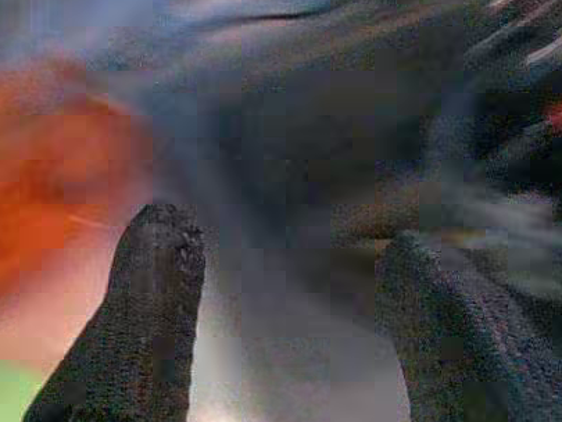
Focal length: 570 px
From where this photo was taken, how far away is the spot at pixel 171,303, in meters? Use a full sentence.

Relative to the camera, the spot at pixel 171,303 sits at a depth of 0.079 m.

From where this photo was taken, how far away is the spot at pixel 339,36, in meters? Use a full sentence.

Relative to the camera, the spot at pixel 339,36 sits at a depth of 0.471 m.

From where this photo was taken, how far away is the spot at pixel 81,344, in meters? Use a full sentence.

Relative to the camera, the spot at pixel 81,344 sits at a depth of 0.067 m.

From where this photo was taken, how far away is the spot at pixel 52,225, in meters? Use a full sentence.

Relative to the camera, the spot at pixel 52,225 sits at a depth of 0.293 m.

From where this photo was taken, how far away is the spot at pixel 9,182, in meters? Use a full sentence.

Relative to the camera, the spot at pixel 9,182 sits at a depth of 0.283 m.

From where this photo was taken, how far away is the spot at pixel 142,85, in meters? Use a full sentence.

Relative to the camera, the spot at pixel 142,85 sits at a depth of 0.434 m.

